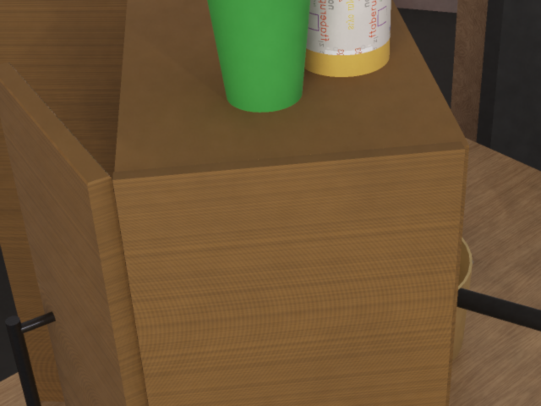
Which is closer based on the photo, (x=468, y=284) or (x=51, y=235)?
(x=51, y=235)

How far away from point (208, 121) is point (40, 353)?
606 mm

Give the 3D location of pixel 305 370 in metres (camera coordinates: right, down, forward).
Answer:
(0.022, 0.105, 0.609)

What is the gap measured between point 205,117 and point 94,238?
0.10m

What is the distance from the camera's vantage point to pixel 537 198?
1.44 m

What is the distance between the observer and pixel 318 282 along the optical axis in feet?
1.87

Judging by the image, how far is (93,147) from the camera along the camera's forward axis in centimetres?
92.9

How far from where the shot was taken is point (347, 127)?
0.56 metres

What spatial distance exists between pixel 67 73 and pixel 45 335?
0.33 m

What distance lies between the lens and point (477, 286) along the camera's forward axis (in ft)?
4.18

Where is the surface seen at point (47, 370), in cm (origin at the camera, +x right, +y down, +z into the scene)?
(-25.3, 19.0, 110.4)

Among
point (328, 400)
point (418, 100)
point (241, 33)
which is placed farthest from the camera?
point (328, 400)

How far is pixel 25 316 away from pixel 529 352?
59.0 centimetres

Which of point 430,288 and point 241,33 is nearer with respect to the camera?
point 241,33

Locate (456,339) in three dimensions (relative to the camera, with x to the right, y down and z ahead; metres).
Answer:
(0.218, 0.160, 1.143)

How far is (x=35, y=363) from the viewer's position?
1099 mm

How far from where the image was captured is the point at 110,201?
53.1 centimetres

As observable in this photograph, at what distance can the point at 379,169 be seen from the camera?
53.1 centimetres

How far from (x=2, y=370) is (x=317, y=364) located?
1612mm

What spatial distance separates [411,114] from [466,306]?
1.831 feet

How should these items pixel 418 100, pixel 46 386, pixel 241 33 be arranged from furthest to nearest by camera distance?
pixel 46 386, pixel 418 100, pixel 241 33

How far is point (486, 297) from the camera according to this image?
1068 millimetres

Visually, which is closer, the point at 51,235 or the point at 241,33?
the point at 241,33
